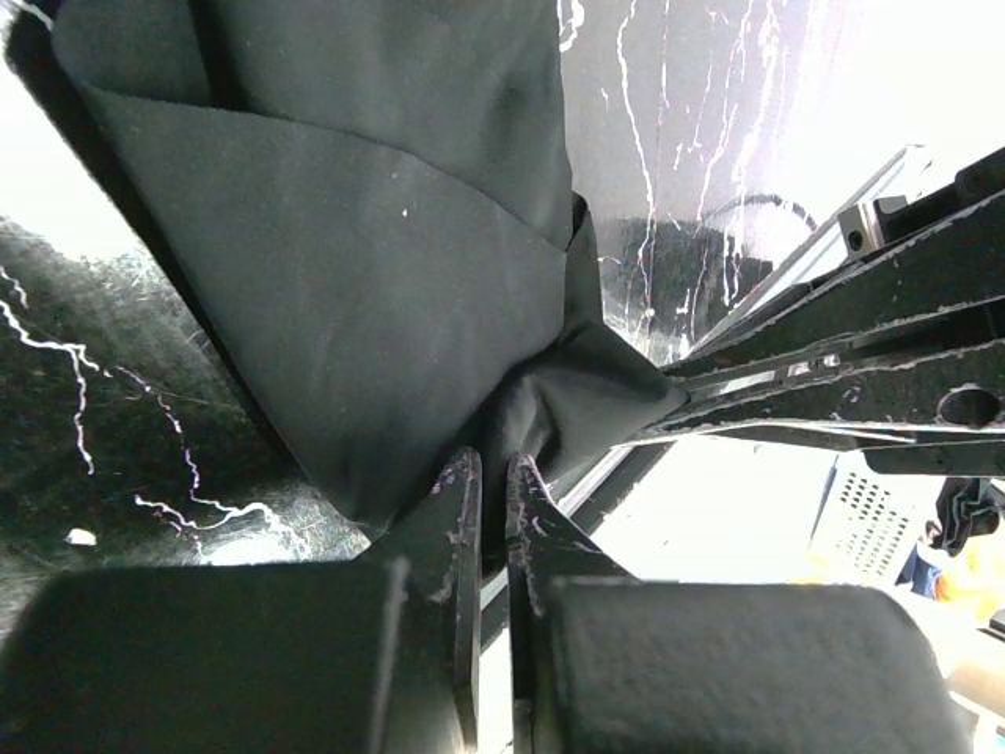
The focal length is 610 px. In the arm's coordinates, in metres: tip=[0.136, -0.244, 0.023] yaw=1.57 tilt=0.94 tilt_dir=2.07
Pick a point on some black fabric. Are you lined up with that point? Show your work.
Black fabric: at (347, 165)
Going straight down, the gripper lands at: (448, 438)
Gap right in the image ~ -0.025 m
Gap up in the image ~ 0.069 m
Image right, in the arm's axes = (cos(yaw), sin(yaw)) = (cos(1.57), sin(1.57)) = (0.001, 1.000)
Image up, in the arm's axes = (-sin(yaw), cos(yaw)) = (-1.000, 0.001)
Move = gap right * image right + gap up * image up = -0.025 * (0.001, 1.000) + 0.069 * (-1.000, 0.001) = (-0.069, -0.025) m
Target = tip + move = (0.136, -0.244) + (-0.069, -0.025) = (0.067, -0.269) m
Distance to move = sqrt((-0.069)**2 + (-0.025)**2) = 0.073 m
Lined up (within 0.02 m)? 0.073 >= 0.02, so no
